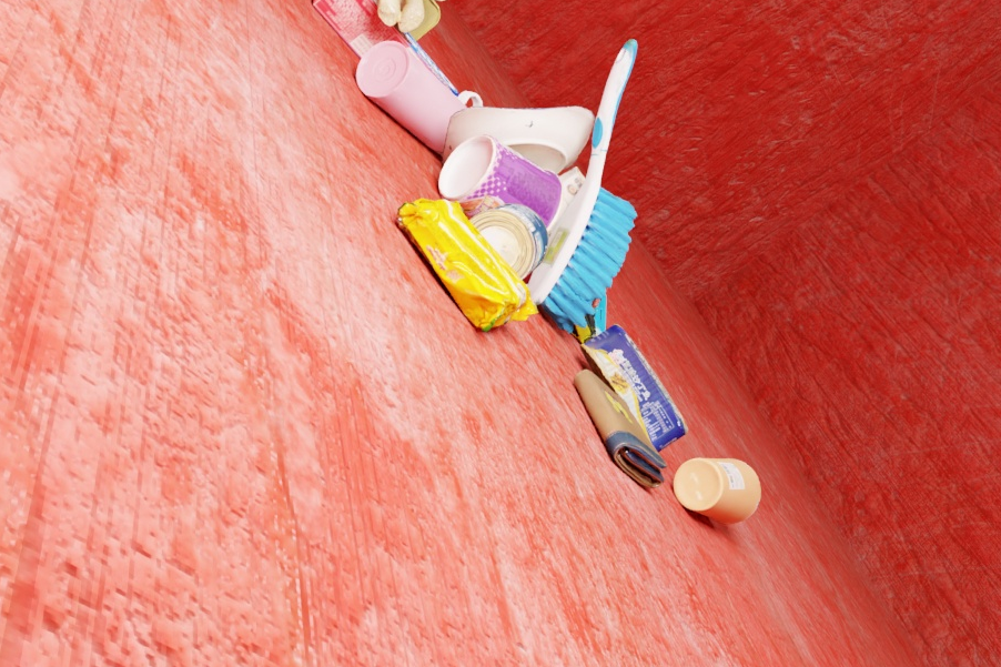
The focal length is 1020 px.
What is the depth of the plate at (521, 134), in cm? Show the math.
Opposite edges: (449, 120), (587, 143)
Physical size ≈ 16.0 cm
Size in the image = √((587 − 449)² + (143 − 120)²) = 140 px
Depth = focal length × physical size / size in the image = 1020 × 16.0 / 140 = 116.6 cm
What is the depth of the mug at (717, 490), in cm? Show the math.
Opposite edges: (673, 490), (761, 490)
Physical size ≈ 10.2 cm
Size in the image = 761 − 673 = 88 px
Depth = focal length × physical size / size in the image = 1020 × 10.2 / 88 = 118.2 cm
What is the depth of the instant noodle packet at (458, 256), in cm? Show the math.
Opposite edges: (420, 198), (510, 321)
Physical size ≈ 13.0 cm
Size in the image = √((510 − 420)² + (321 − 198)²) = 152 px
Depth = focal length × physical size / size in the image = 1020 × 13.0 / 152 = 87.2 cm
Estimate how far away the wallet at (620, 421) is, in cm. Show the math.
Opposite edges: (578, 372), (657, 486)
Physical size ≈ 14.1 cm
Size in the image = √((657 − 578)² + (486 − 372)²) = 139 px
Depth = focal length × physical size / size in the image = 1020 × 14.1 / 139 = 103.5 cm
